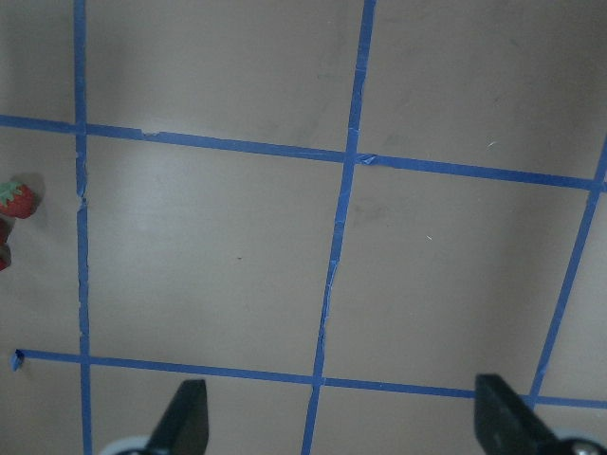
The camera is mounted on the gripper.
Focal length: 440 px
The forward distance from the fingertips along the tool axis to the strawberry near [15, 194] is 22.7 cm.
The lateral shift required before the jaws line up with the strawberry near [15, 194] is 26.7 cm to the left.
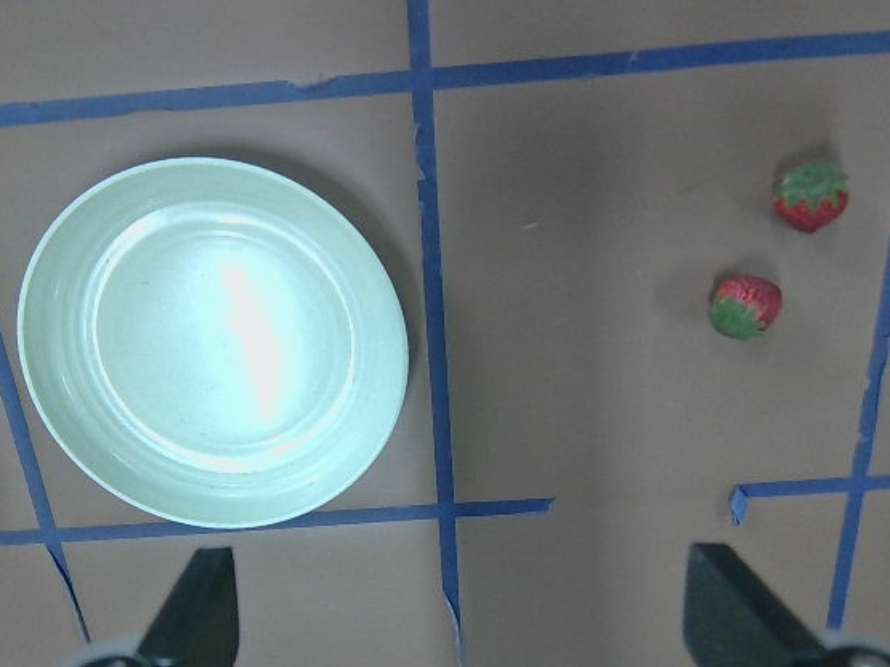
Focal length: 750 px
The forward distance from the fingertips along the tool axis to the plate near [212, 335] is 24.1 cm.
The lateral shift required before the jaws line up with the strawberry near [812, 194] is 17.2 cm to the right.
